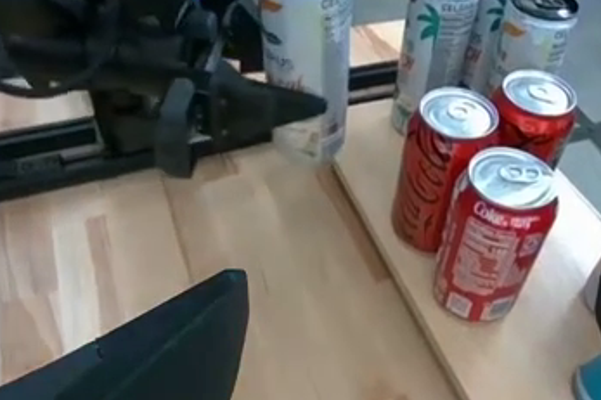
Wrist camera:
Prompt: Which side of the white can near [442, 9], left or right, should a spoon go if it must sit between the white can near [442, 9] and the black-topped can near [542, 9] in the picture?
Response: right

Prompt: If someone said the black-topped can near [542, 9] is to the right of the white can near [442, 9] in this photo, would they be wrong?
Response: no

